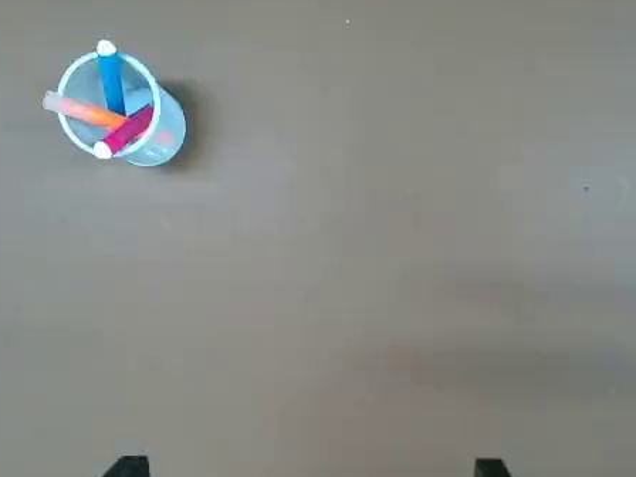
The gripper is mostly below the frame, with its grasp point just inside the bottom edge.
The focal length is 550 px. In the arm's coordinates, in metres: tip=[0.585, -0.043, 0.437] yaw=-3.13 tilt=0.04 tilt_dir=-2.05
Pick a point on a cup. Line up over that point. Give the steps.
Cup: pixel (152, 132)
Spot straight below the gripper: (335, 298)
Gap right in the image ≈ -0.159 m
Gap up in the image ≈ 0.158 m
Image right, in the arm's axes = (cos(yaw), sin(yaw)) = (cos(-3.13), sin(-3.13)) = (-1.000, -0.012)
Image up, in the arm's axes = (-sin(yaw), cos(yaw)) = (0.012, -1.000)
Move = gap right * image right + gap up * image up = -0.159 * (-1.000, -0.012) + 0.158 * (0.012, -1.000) = (0.161, -0.156) m
New position = tip + move = (0.585, -0.043) + (0.161, -0.156) = (0.746, -0.199) m
Length of the move = sqrt(0.161^2 + (-0.156)^2) = 0.224 m
Already lined up (within 0.02 m)? 0.224 >= 0.02, so no
